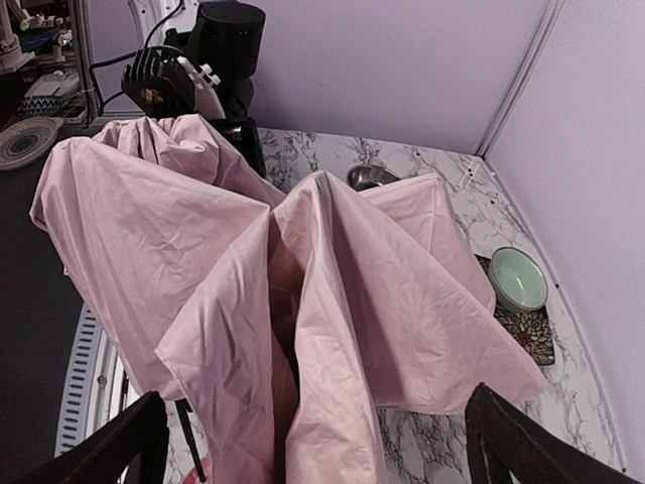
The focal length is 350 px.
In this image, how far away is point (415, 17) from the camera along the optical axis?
0.625m

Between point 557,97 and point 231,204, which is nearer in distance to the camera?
point 231,204

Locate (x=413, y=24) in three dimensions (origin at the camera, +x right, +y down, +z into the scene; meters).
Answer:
(0.217, -0.469, 0.638)

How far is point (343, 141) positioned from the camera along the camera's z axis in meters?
0.766

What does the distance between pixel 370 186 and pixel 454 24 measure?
0.437 meters

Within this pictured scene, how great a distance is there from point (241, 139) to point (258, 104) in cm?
56.2

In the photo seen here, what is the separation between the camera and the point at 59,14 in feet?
2.444

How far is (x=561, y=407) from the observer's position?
0.415m

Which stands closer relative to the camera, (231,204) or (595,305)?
(231,204)

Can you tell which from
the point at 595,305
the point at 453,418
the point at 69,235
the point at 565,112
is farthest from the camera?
the point at 565,112

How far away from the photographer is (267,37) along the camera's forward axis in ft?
2.095

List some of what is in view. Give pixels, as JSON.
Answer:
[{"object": "canopy", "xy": [333, 303]}]

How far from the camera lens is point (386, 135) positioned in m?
0.855

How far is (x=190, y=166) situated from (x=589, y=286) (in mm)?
732

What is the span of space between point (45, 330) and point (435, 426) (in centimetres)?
53.2

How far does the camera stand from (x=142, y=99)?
0.619ft

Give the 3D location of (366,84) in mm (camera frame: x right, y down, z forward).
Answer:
(120, -358, 742)

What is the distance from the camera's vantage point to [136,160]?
128 mm
